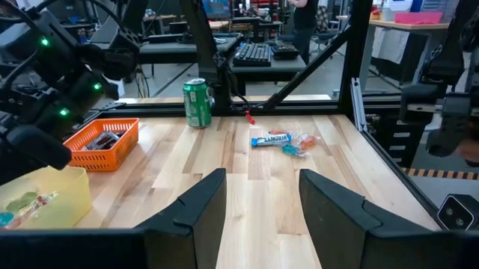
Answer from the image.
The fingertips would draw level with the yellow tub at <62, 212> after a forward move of 0.184 m.
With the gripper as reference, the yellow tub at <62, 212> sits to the left.
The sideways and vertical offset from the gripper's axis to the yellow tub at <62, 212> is 0.263 m left and 0.160 m down.
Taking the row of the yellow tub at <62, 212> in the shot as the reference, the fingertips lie above it.
